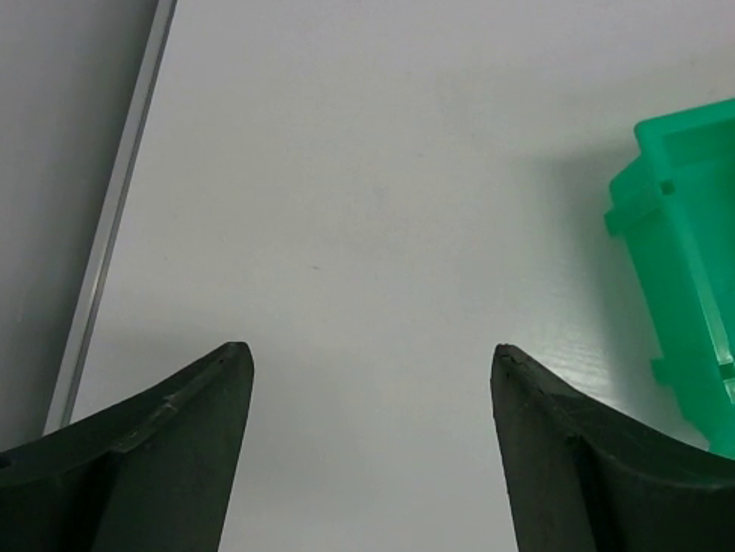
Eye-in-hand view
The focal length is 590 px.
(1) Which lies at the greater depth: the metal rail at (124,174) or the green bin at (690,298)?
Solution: The metal rail
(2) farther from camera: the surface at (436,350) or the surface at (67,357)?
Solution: The surface at (67,357)
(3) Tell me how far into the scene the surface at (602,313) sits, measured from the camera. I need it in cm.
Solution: About 34.2cm
